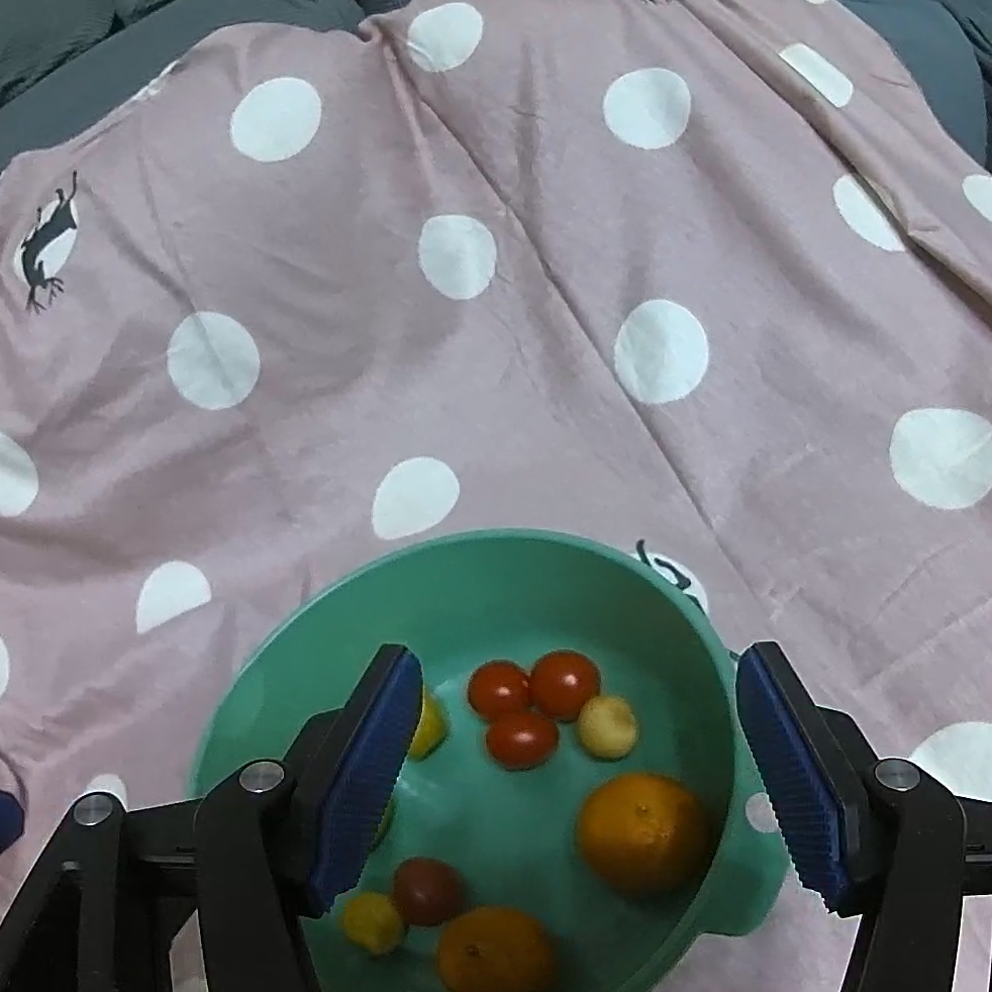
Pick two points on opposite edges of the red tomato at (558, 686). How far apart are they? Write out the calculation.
True span ≈ 3.1 cm
Opposite edges: (538, 709), (586, 656)
Apparent span = sqrt((586 - 538)^2 + (709 - 656)^2) = 72 px
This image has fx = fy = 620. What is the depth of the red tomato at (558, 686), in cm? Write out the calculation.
Distance from the camera = focal length * true span / apparent span = 620 * 3.1 / 72 = 26.7 cm
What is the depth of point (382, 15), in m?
0.389
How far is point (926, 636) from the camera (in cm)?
25.8
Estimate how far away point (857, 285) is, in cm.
35.3
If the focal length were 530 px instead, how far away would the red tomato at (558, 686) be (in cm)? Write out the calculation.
Distance from the camera = focal length * true span / apparent span = 530 * 3.1 / 72 = 22.8 cm
